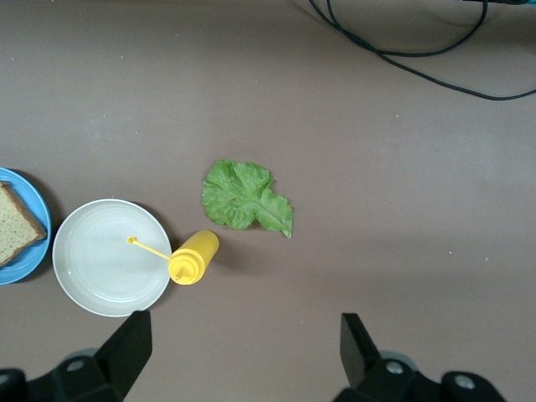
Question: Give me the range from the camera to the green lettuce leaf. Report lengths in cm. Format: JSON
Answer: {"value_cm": 54.1}

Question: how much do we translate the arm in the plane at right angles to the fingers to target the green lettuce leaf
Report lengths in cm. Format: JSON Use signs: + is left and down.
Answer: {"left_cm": 3.7, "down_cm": -2.5}

